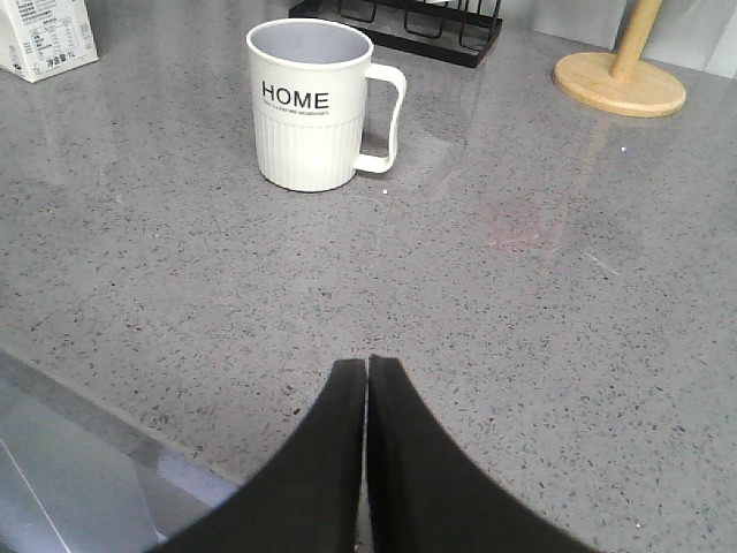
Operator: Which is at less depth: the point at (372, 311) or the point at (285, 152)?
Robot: Closer: the point at (372, 311)
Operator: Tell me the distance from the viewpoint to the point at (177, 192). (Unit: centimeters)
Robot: Depth: 39.9cm.
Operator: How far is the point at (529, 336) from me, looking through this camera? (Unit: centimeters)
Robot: The point at (529, 336) sits about 32.6cm away.
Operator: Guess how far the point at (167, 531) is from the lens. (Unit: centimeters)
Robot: Roughly 23.8cm.
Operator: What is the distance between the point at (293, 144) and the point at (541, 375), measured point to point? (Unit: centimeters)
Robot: About 21.6cm.
